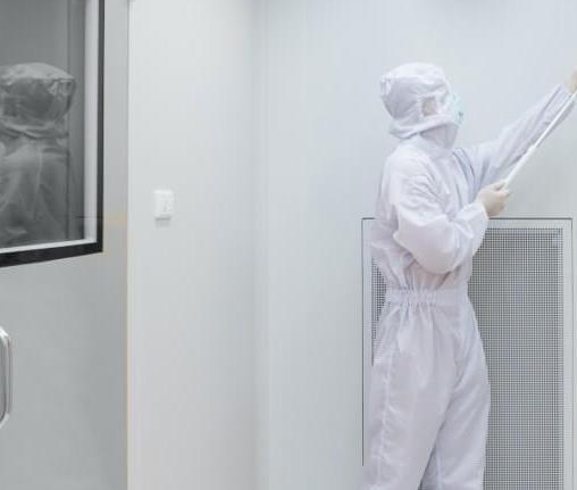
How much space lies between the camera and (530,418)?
3047mm

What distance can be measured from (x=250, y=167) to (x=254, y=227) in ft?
0.74

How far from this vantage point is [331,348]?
125 inches

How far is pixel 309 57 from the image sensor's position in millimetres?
3191

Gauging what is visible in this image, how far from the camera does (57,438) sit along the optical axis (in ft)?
5.70

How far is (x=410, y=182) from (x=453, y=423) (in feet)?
2.73

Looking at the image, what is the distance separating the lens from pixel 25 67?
164 centimetres

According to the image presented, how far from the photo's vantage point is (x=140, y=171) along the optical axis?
212 cm

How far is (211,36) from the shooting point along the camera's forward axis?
8.73 ft

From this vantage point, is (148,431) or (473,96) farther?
(473,96)

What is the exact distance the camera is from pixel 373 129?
315 centimetres

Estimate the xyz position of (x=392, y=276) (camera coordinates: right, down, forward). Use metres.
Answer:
(0.35, 0.11, 2.77)

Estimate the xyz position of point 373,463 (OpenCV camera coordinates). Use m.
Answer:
(0.28, 0.73, 2.78)

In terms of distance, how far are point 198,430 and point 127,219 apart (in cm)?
77

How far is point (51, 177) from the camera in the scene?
1.74m

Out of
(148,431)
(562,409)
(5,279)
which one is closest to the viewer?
(5,279)

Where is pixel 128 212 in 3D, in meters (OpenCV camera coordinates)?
(-0.38, -0.08, 2.06)

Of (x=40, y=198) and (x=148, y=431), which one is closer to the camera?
(x=40, y=198)

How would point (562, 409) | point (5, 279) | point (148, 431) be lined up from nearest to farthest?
point (5, 279), point (148, 431), point (562, 409)

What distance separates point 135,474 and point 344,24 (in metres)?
1.84

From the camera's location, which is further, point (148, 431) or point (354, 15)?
point (354, 15)

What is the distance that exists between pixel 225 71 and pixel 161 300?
35.6 inches

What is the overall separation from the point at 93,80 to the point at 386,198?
1.11 meters
